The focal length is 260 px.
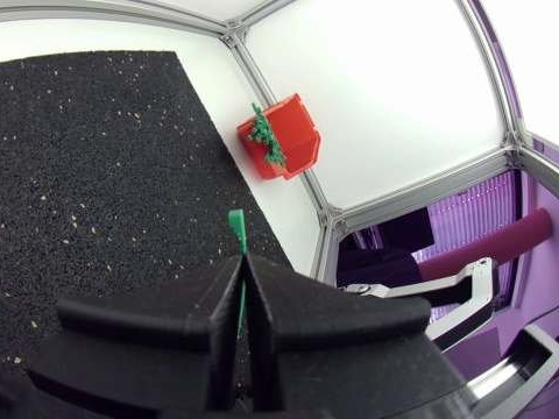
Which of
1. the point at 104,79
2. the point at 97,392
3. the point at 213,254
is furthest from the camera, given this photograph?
the point at 213,254

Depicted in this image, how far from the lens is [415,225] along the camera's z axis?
6.180 ft

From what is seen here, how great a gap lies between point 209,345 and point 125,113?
0.321 metres

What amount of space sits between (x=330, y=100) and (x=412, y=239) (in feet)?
5.287

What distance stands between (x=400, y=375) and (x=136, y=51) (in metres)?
0.447

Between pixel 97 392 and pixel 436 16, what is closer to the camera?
pixel 97 392

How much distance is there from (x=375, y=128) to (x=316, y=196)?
289mm

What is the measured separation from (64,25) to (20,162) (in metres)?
0.228

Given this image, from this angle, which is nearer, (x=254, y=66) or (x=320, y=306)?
(x=320, y=306)

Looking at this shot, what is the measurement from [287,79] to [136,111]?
0.566 m

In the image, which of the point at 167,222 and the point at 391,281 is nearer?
the point at 167,222

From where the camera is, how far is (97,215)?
0.678 feet

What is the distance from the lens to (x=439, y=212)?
253.0 centimetres

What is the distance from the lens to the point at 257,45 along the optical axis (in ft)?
2.303

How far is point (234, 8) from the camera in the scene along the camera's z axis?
0.569m

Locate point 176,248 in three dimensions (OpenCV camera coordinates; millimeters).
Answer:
(-119, 47, 290)

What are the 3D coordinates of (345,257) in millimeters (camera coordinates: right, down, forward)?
(307, 224, 1184)

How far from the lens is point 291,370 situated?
3.5 centimetres

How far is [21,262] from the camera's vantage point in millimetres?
126

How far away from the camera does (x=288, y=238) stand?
0.612 meters

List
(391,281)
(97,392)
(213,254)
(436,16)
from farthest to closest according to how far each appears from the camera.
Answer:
1. (391,281)
2. (436,16)
3. (213,254)
4. (97,392)

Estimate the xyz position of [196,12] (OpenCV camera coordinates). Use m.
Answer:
(-0.185, -0.475, 0.482)

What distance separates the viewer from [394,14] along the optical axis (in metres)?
0.563
